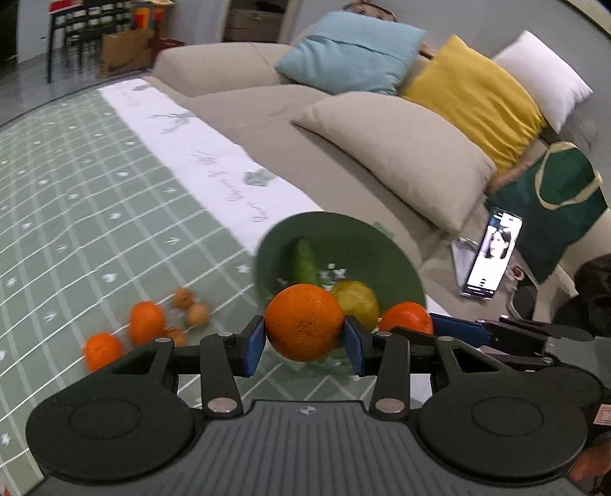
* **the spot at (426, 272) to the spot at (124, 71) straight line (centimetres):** 257.0
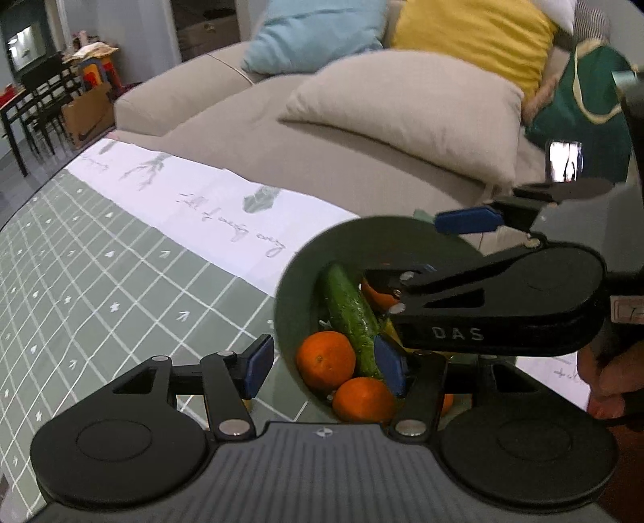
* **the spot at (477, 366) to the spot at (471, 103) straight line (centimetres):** 50.2
